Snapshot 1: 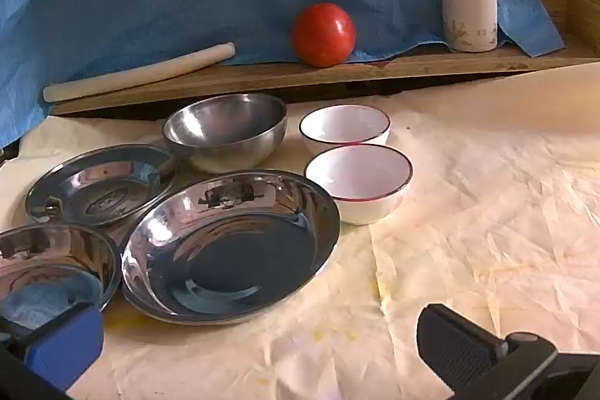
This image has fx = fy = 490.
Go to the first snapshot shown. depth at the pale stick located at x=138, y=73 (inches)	21.9
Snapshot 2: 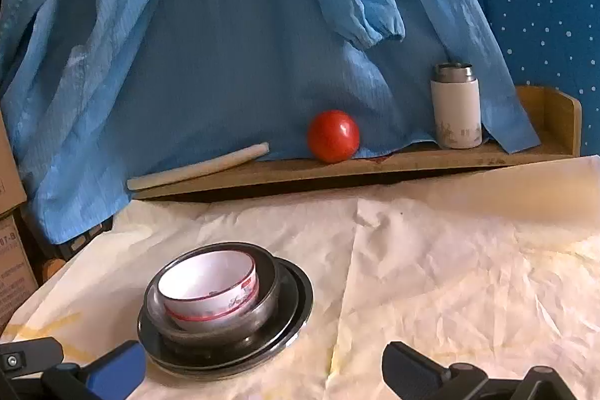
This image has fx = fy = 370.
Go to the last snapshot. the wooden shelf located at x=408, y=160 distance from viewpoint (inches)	17.1
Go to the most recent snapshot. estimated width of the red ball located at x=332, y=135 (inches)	2.7
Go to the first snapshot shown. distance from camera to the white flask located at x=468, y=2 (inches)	18.9
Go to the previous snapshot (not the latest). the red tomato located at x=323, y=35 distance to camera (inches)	19.6
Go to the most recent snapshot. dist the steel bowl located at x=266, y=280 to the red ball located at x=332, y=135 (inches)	9.4
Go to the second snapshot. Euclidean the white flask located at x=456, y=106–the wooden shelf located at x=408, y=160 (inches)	3.9
